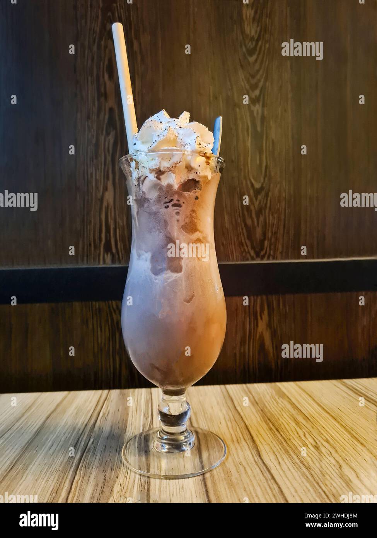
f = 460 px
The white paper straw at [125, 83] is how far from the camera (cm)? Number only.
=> 35.6
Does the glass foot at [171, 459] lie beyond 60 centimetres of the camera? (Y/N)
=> N
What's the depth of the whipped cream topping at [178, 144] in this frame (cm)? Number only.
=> 31.5
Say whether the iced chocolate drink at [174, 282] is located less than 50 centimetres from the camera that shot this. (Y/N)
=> Y
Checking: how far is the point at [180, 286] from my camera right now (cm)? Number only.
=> 31.1
